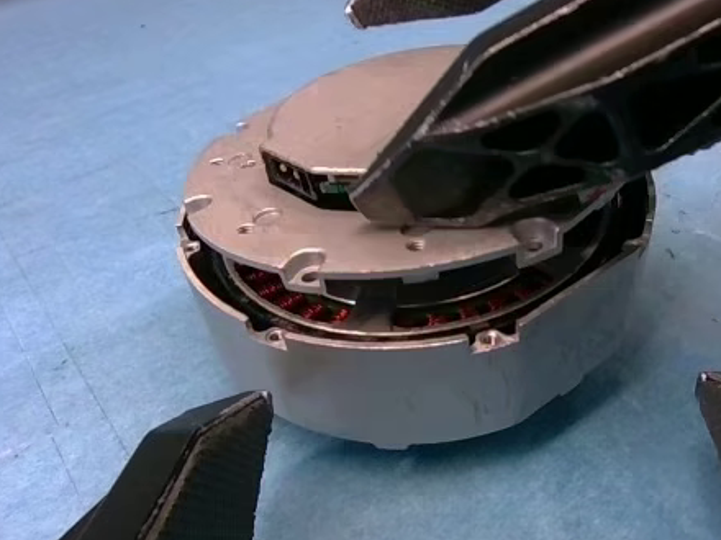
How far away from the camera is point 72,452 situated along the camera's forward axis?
13.3 cm

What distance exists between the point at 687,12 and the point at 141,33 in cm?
31.2

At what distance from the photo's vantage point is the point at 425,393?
0.330ft

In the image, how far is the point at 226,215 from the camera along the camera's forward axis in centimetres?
11.6

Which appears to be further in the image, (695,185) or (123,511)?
(695,185)

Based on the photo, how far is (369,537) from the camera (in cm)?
10.7

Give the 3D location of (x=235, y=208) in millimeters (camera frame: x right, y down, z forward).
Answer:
(-22, -11, 117)

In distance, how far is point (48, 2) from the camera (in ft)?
1.269

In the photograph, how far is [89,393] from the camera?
145mm

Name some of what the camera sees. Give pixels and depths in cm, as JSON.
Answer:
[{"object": "motor housing", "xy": [439, 380], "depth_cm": 9.9}, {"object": "lid", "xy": [310, 233], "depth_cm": 10.6}]

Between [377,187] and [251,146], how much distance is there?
5.2 centimetres

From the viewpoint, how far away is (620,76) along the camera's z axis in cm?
6.8

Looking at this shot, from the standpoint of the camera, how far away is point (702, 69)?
6.8cm

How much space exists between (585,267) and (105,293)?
0.123 metres

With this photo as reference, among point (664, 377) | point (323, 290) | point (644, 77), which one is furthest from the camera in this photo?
point (664, 377)

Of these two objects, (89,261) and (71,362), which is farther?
(89,261)

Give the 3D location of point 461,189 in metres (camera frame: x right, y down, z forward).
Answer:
(0.014, -0.011, 0.090)

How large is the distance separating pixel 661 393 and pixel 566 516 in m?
0.034
